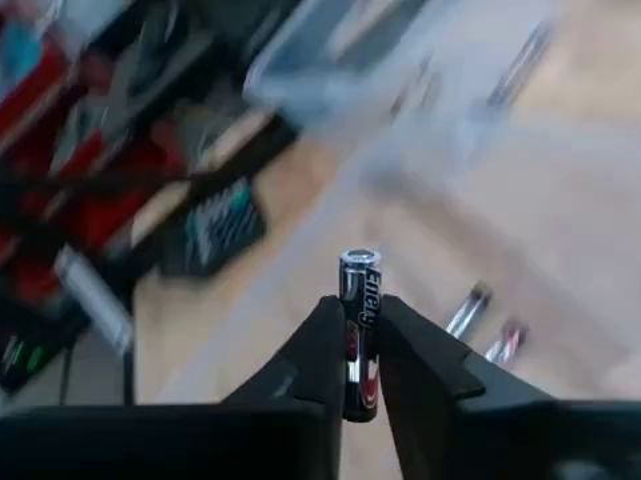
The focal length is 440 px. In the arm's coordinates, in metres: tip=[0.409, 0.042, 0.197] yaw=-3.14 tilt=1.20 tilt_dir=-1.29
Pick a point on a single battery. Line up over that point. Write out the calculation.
Single battery: pixel (358, 308)
Spot straight below the gripper: (365, 315)
Error right in the image ≈ 0.003 m
Error up in the image ≈ -0.005 m
Image right, in the arm's axes = (cos(yaw), sin(yaw)) = (cos(-3.14), sin(-3.14)) = (-1.000, -0.002)
Image up, in the arm's axes = (-sin(yaw), cos(yaw)) = (0.002, -1.000)
Move = error right × image right + error up × image up = 0.003 × (-1.000, -0.002) + (-0.005) × (0.002, -1.000) = (-0.003, 0.005) m
Goal = tip + move = (0.409, 0.042) + (-0.003, 0.005) = (0.406, 0.047) m
Distance to move = √((-0.003)² + 0.005²) = 0.006 m
Lined up before moving (within 0.02 m)? 0.006 < 0.02, so yes
